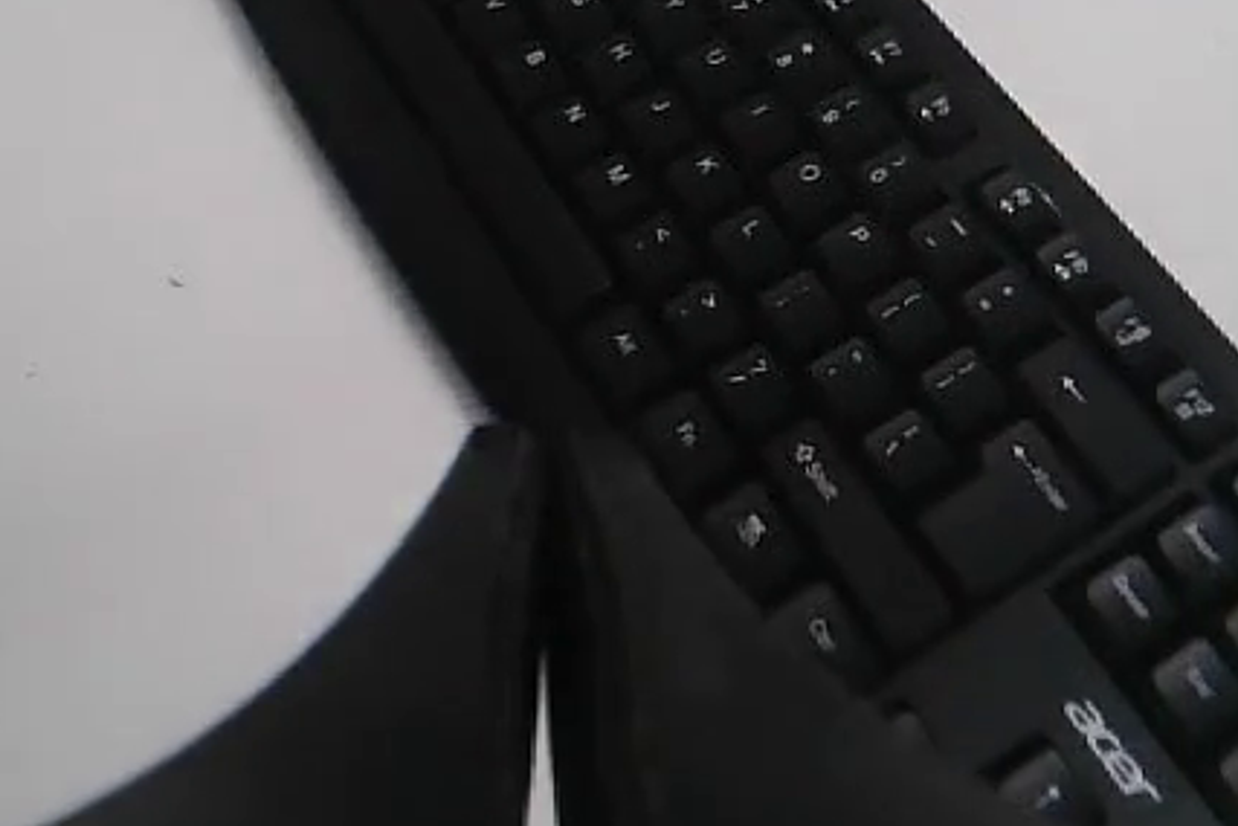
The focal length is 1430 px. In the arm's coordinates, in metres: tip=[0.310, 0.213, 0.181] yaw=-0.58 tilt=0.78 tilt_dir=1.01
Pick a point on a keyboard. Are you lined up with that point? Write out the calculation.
Keyboard: pixel (708, 204)
Where the gripper would land if it went straight down: (529, 756)
Error right in the image: about 0.041 m
Error up in the image: about 0.119 m
Image right, in the arm's axes = (cos(yaw), sin(yaw)) = (cos(-0.58), sin(-0.58)) = (0.836, -0.548)
Image up, in the arm's axes = (-sin(yaw), cos(yaw)) = (0.548, 0.836)
Move = error right * image right + error up * image up = 0.041 * (0.836, -0.548) + 0.119 * (0.548, 0.836) = (0.099, 0.077) m
Goal = tip + move = (0.310, 0.213) + (0.099, 0.077) = (0.409, 0.290) m
Length of the move = sqrt(0.099^2 + 0.077^2) = 0.125 m
Lined up (within 0.02 m)? 0.125 >= 0.02, so no
